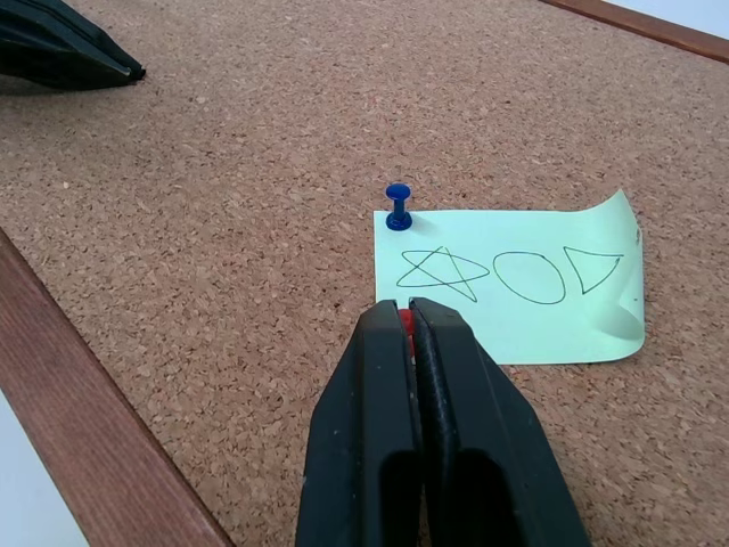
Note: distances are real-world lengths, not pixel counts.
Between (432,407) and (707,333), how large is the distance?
0.087 metres

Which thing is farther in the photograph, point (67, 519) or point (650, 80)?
point (650, 80)

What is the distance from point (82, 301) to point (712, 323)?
16.1 centimetres

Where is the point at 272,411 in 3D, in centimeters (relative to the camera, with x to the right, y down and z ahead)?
(-1.9, 3.0, 9.7)

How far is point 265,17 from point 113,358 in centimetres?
18.2

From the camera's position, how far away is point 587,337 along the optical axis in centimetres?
10.9

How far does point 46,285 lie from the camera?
0.382 ft

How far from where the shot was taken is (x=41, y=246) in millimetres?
125

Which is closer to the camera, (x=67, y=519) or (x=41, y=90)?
(x=67, y=519)

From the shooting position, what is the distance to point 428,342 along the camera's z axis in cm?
8.0

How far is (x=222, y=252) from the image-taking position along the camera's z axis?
124mm

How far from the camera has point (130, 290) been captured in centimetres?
11.6

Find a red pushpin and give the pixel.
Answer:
(403, 318)

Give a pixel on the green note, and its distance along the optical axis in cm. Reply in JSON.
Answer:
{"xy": [512, 284], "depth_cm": 11.9}

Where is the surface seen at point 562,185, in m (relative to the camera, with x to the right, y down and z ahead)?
(0.066, -0.029, 0.144)

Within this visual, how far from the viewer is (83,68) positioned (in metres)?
0.168

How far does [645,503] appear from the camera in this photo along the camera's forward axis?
87 mm

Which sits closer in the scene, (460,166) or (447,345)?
(447,345)

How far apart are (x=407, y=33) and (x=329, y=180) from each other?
0.108 meters

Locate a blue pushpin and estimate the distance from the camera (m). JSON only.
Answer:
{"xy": [398, 206], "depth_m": 0.126}
